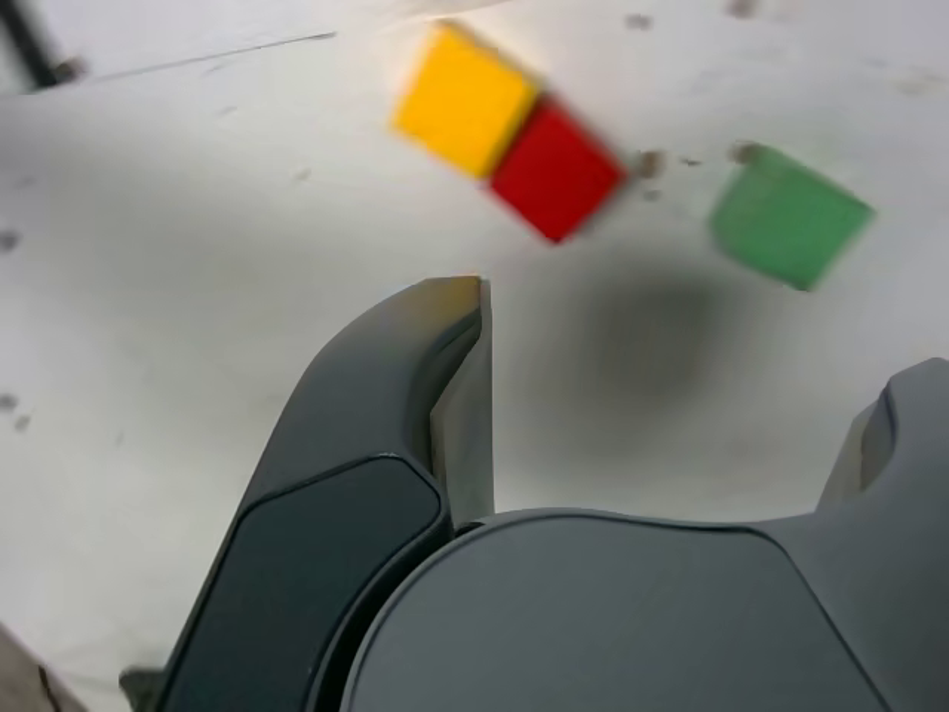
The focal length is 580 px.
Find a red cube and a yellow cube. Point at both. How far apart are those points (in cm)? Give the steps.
Red cube: pixel (555, 177), depth ≈ 23.3 cm
Yellow cube: pixel (466, 104), depth ≈ 21.1 cm
Difference in the image plane ≈ 4.1 cm
Depth difference = 23.3 - 21.1 = 2.2 cm
Straight-line distance = √(difference in the image plane² + depth difference²) = √(4.1² + 2.2²) = 4.7 cm
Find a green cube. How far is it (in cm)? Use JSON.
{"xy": [782, 218], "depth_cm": 26.0}
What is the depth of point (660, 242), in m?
0.269
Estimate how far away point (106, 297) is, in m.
0.303
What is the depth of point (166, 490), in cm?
37.7
